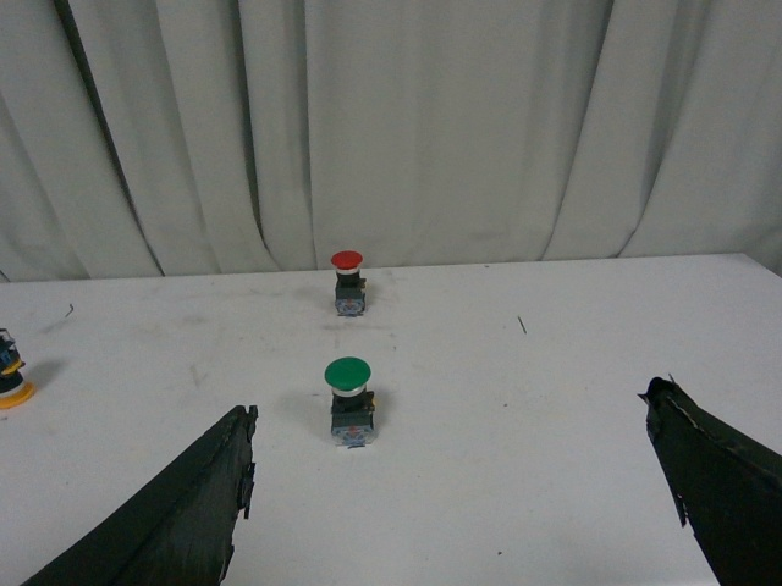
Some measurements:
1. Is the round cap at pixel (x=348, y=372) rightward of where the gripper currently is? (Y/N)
N
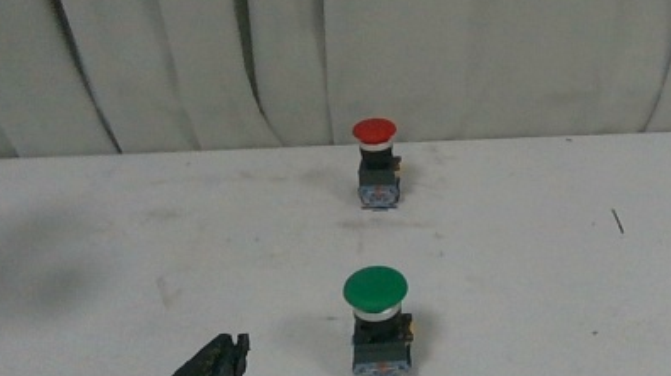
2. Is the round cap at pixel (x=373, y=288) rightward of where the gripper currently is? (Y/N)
N
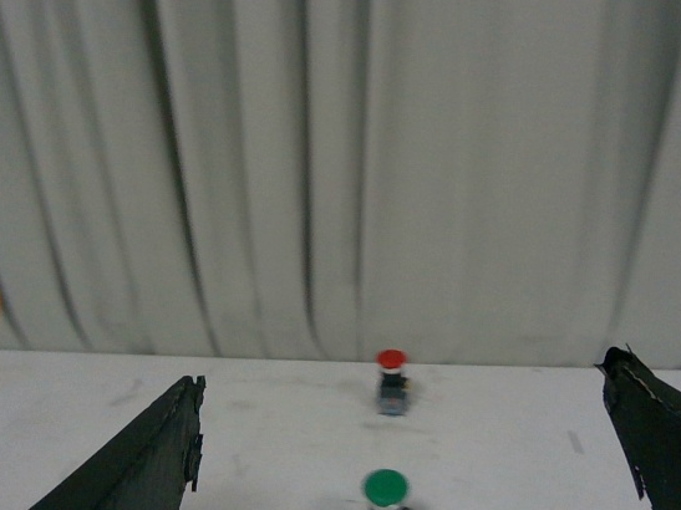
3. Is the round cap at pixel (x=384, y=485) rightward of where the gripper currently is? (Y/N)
Y
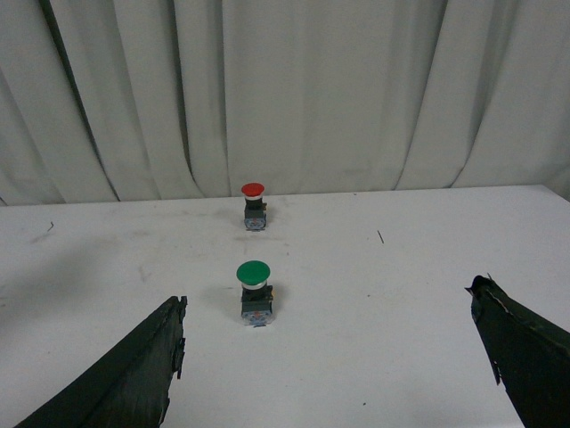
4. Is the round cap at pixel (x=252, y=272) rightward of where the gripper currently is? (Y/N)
N
